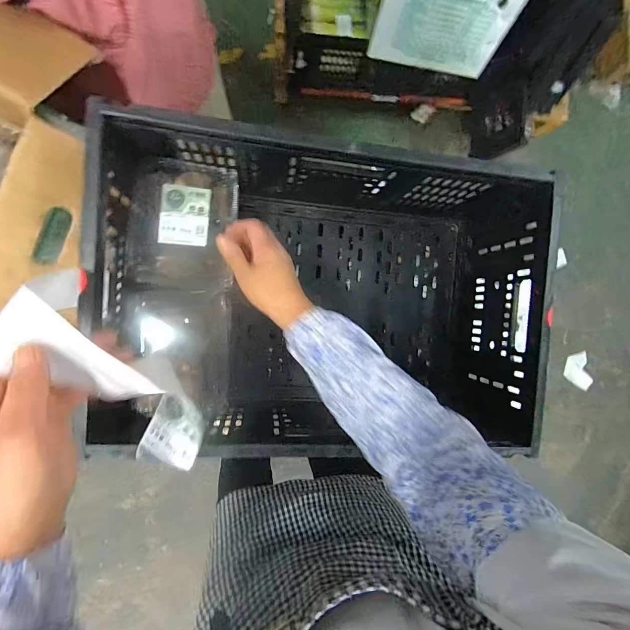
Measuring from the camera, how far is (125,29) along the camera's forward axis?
496 millimetres

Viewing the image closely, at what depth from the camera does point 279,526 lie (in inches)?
22.64

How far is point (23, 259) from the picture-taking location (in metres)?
0.487

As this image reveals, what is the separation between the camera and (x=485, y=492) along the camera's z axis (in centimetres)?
25.9

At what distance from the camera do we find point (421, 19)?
2.473 feet

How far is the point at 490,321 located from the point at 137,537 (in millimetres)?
1321

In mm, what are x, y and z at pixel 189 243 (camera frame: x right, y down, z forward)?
(-164, -93, 453)

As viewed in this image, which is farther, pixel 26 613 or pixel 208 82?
pixel 208 82

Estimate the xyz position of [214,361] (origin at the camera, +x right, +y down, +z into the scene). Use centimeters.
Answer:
(-14.3, 6.8, 49.0)

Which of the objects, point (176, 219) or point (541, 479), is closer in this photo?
point (176, 219)

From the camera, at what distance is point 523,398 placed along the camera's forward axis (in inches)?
20.01

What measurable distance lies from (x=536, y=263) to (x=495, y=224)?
0.143 m

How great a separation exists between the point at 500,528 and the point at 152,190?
0.546m

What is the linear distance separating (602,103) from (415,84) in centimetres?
82.7

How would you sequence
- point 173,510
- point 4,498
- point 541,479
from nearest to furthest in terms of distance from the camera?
point 4,498
point 173,510
point 541,479

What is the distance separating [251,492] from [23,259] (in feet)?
1.817

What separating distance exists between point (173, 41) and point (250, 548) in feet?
2.683

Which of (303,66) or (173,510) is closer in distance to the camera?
(303,66)

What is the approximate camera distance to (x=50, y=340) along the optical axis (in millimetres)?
231

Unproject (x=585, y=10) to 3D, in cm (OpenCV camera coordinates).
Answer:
(63.8, -71.5, 82.3)

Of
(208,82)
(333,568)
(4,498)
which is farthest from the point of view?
(208,82)

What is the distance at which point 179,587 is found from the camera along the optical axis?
45.92 inches

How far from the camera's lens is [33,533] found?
0.216 meters
